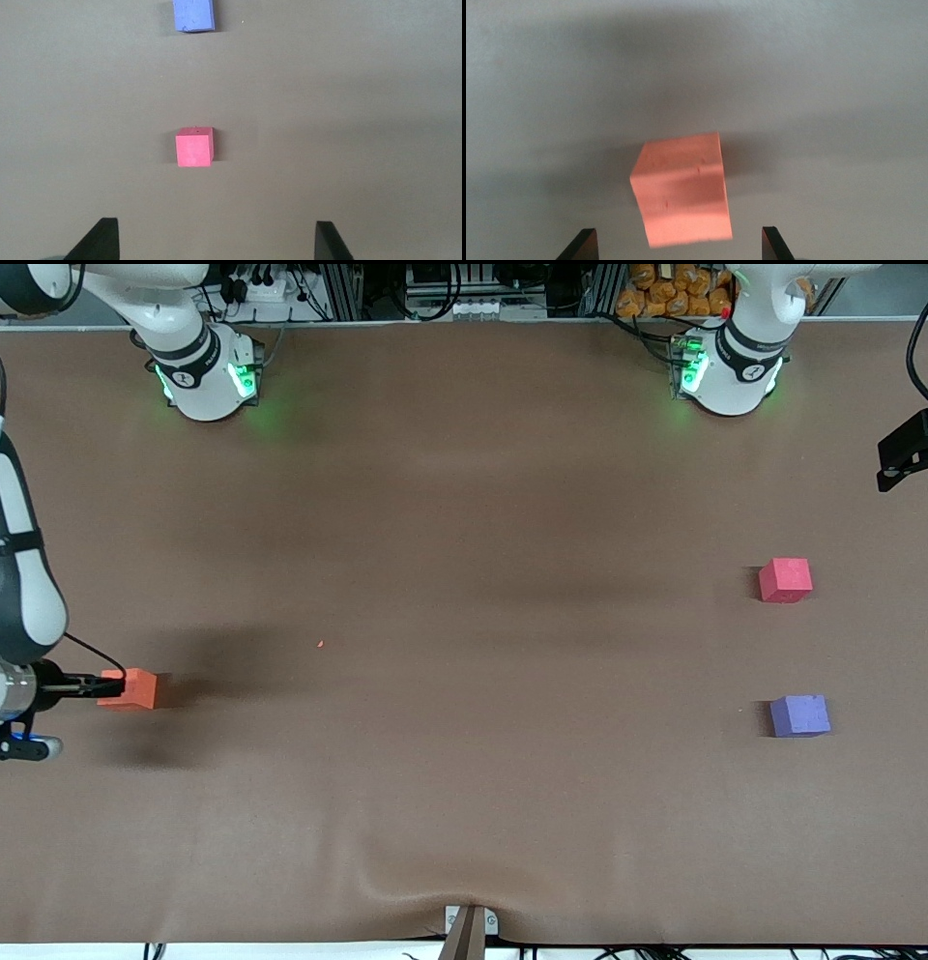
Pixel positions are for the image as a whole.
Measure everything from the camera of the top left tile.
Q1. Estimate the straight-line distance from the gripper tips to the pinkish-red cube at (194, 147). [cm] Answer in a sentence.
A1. The Euclidean distance from the gripper fingertips to the pinkish-red cube at (194, 147) is 44.3 centimetres.

